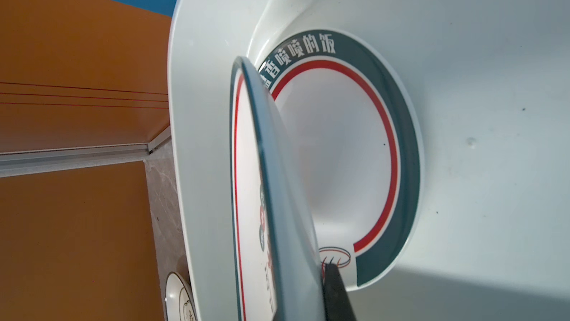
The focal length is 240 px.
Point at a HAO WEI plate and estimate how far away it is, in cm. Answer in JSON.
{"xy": [344, 105], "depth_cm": 18.5}
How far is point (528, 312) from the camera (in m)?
0.128
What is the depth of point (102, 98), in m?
0.376
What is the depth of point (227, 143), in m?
0.258
